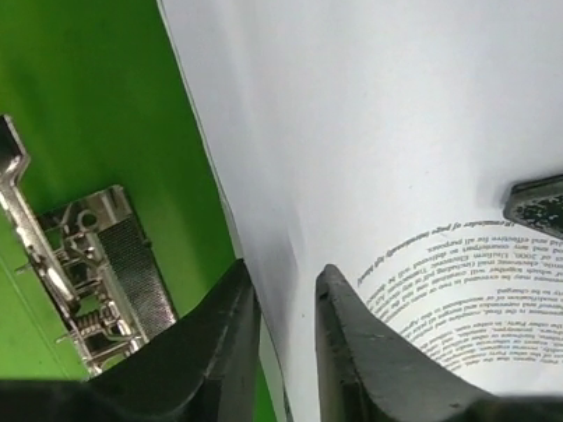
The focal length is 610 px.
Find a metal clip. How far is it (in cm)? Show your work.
Position in the image: (87, 246)
Edges: (26, 253), (129, 205)
Span in pixels = √((129 − 26)² + (253 − 205)²) = 114 px
True span ≈ 2.9 cm
Depth = focal length × true span ÷ span in pixels = 610 × 2.9 ÷ 114 = 15.5 cm
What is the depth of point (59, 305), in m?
0.155
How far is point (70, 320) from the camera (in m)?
0.157
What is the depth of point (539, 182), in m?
0.201
